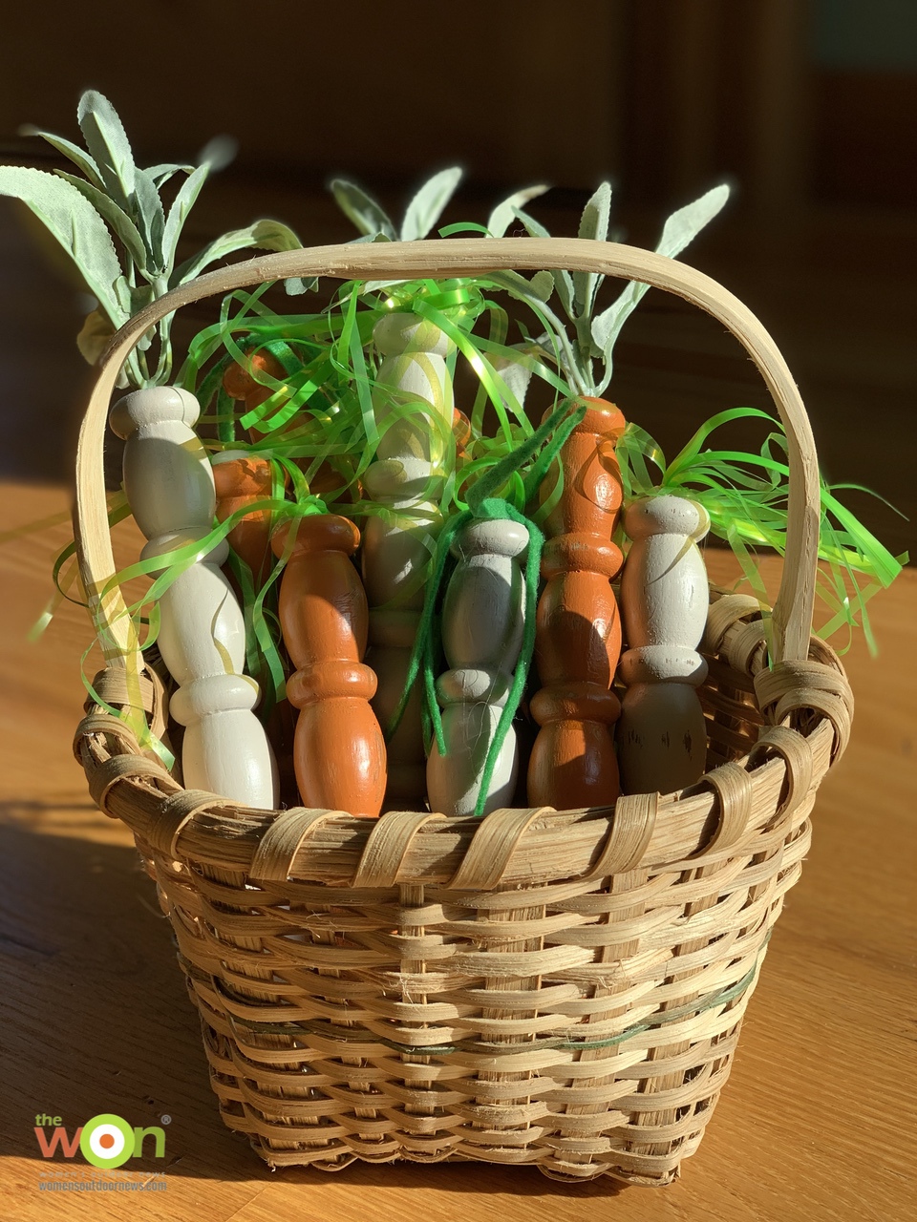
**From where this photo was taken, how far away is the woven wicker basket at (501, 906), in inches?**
The depth is 22.1in.

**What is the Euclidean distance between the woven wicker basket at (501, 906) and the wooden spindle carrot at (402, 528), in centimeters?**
Roughly 16.6cm.

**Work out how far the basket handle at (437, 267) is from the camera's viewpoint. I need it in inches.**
Approximately 23.0in.

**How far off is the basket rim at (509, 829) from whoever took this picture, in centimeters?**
Depth: 54.8cm.

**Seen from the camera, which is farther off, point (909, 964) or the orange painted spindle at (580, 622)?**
Point (909, 964) is the more distant one.

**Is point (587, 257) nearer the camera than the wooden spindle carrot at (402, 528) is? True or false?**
true

